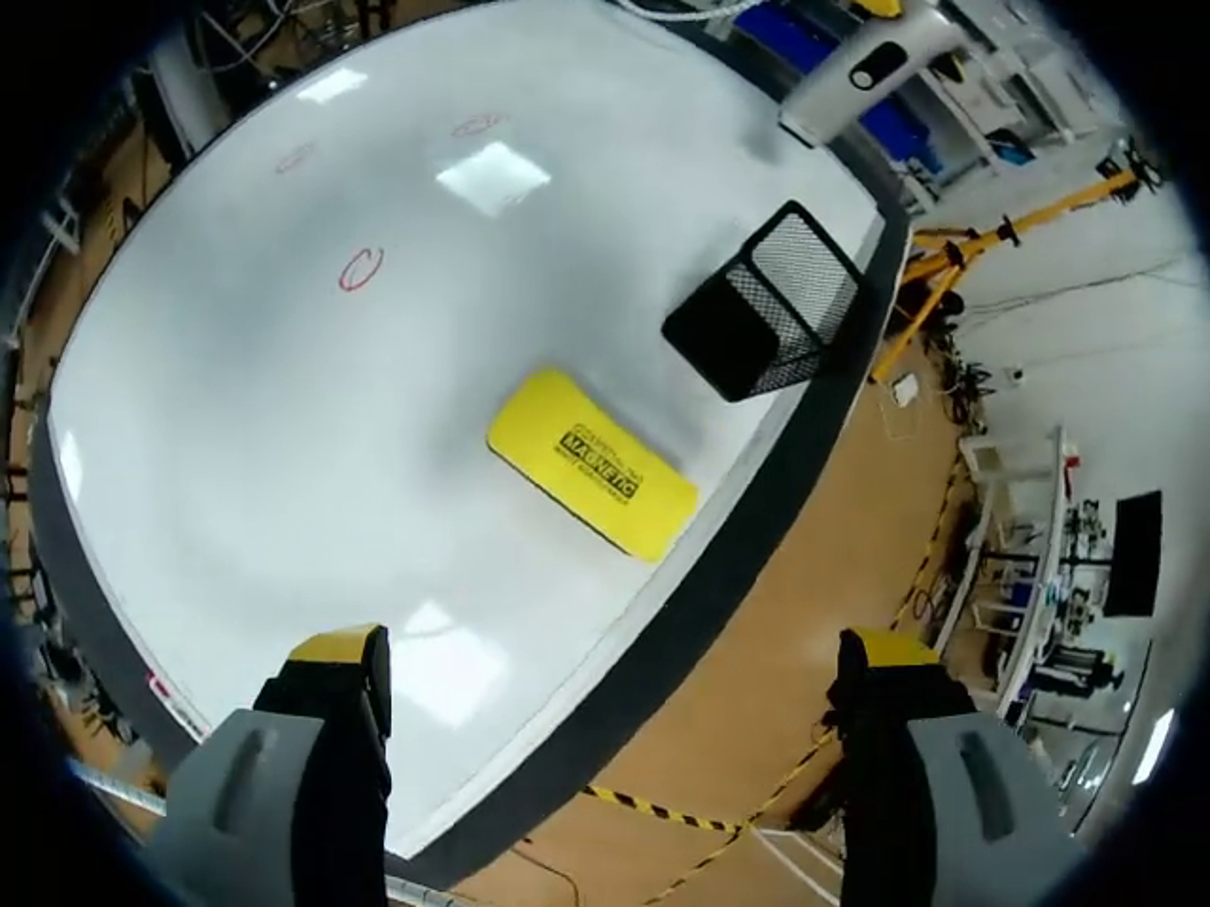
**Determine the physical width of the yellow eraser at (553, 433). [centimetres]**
Approx. 4.9 centimeters

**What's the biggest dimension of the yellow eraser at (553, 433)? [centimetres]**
Approx. 11.0 centimeters

